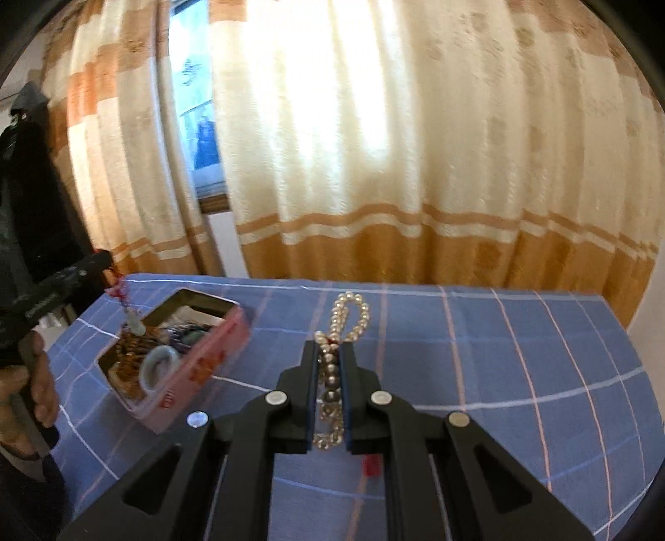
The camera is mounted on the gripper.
Operator: Pick the nearer of the spot at pixel (x=160, y=400) and the spot at pixel (x=434, y=451).
Robot: Going with the spot at pixel (x=434, y=451).
Operator: Let me know whether the blue checked cloth at (x=519, y=354) is farther from the camera than 100 millimeters.
Robot: Yes.
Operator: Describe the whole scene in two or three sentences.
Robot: A table covered with a blue plaid cloth stands in front of cream and orange-brown curtains, with a bit of window showing between them. A black gripper in the foreground holds a strand of pearly beads, and a pink box of jewellery-like items sits on the left of the table. At the left edge, a person's hand holds another black device.
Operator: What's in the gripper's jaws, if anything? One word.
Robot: Beads
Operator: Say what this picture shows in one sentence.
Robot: A black two-fingered gripper holds a string of pearl-like beads over a table with a blue checked cloth, with an open pink box of trinkets to the left.
Operator: Compare the spot at pixel (x=342, y=467) with the spot at pixel (x=406, y=81): which one is closer to the camera?
Robot: The spot at pixel (x=342, y=467), it seems.
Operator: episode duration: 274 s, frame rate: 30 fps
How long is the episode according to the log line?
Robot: 274 s
